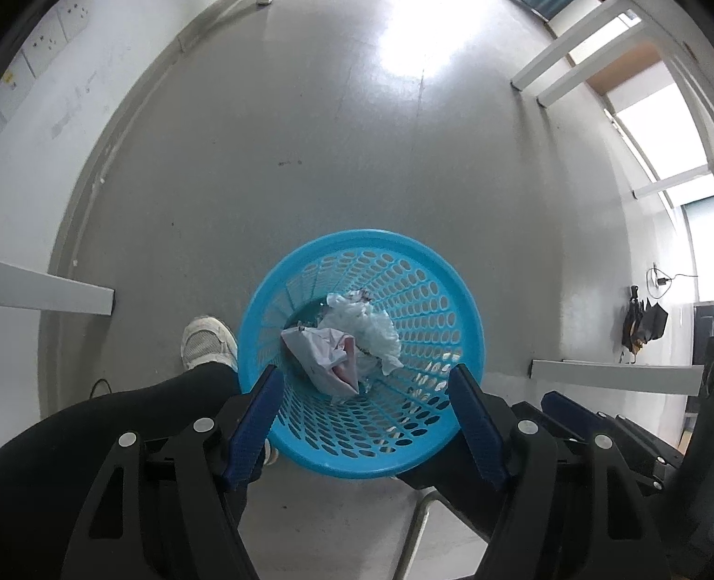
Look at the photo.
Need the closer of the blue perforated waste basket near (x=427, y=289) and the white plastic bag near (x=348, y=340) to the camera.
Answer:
That's the blue perforated waste basket.
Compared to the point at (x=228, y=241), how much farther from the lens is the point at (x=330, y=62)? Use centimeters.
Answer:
I'd say 11.1 cm.
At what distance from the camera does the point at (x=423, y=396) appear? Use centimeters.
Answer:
36.0 cm, roughly.
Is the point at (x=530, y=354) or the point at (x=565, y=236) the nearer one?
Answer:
Going with the point at (x=530, y=354).
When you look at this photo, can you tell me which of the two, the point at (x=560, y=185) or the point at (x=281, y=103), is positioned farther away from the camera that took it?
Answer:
The point at (x=560, y=185), by depth.
